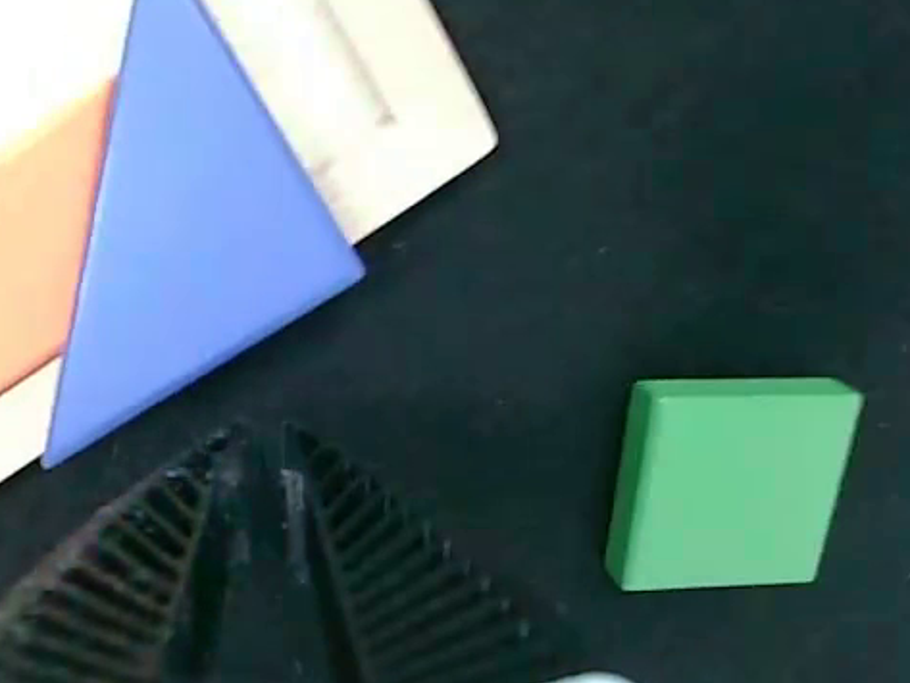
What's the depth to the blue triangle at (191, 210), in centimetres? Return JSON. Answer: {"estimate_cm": 11.6}
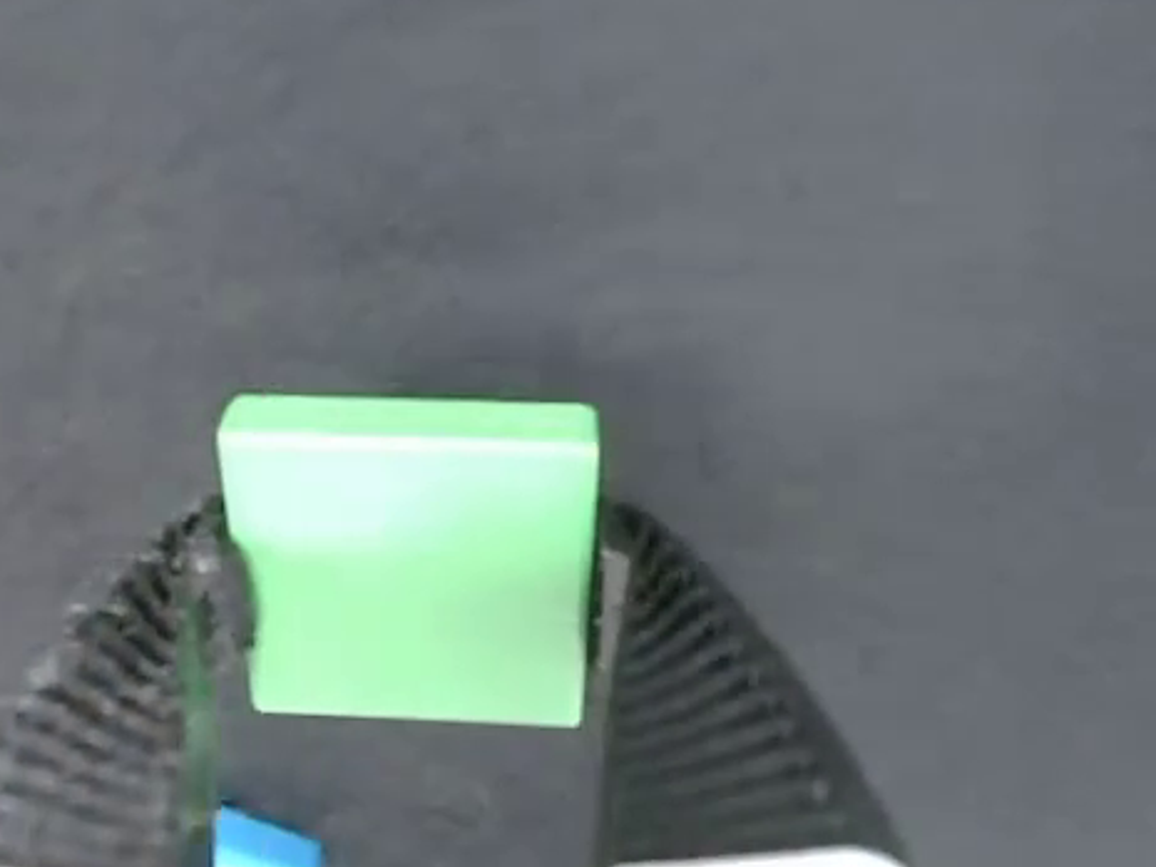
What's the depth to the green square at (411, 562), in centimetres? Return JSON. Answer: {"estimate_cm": 12.1}
